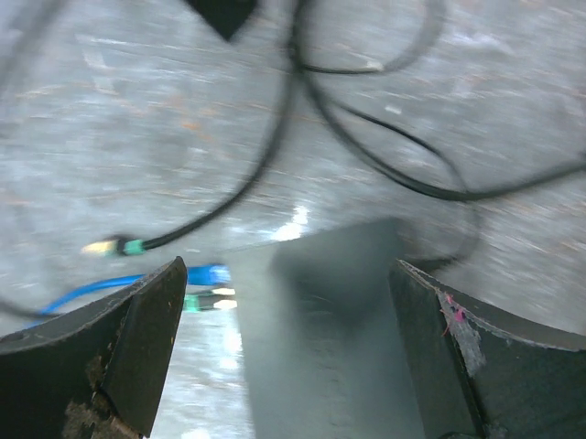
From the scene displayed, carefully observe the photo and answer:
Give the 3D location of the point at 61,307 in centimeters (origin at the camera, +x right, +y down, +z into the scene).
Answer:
(-17.4, 6.6, 26.9)

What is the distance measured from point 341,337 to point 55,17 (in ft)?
1.124

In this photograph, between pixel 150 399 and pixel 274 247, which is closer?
pixel 150 399

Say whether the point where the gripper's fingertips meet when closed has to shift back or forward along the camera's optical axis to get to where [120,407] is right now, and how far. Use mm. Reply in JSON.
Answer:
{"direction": "back", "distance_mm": 56}

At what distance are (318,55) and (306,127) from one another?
4.7 cm

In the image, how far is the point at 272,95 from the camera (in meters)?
0.232

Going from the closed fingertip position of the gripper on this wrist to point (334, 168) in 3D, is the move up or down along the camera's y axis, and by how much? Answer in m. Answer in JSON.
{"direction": "up", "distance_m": 0.052}

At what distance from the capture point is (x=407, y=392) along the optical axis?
17.2 cm

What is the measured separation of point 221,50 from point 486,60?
16.7 centimetres

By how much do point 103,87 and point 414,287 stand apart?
0.904ft

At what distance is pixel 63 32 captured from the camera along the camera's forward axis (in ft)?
0.966

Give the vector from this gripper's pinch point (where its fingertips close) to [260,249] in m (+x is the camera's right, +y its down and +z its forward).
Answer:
(-0.015, -0.005, 0.051)

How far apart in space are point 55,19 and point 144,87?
119 millimetres

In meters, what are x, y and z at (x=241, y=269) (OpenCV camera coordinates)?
(-0.028, 0.028, 0.203)

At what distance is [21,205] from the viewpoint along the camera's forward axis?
0.295m

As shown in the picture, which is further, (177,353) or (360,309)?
(177,353)

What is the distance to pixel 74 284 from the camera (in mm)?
271

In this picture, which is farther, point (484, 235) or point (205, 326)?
point (205, 326)

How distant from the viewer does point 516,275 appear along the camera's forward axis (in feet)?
0.599

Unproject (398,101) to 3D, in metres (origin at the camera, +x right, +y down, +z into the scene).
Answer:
(0.062, -0.069, 0.207)

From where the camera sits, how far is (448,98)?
19.9 cm

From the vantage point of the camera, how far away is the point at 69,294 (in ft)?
0.831

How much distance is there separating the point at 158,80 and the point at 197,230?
11.6 cm

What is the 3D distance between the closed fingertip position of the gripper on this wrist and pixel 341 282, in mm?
47

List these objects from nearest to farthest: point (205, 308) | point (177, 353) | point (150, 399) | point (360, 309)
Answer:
point (150, 399) < point (360, 309) < point (205, 308) < point (177, 353)

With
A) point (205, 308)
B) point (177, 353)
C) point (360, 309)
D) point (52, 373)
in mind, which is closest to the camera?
point (52, 373)

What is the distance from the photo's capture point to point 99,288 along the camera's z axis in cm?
24.5
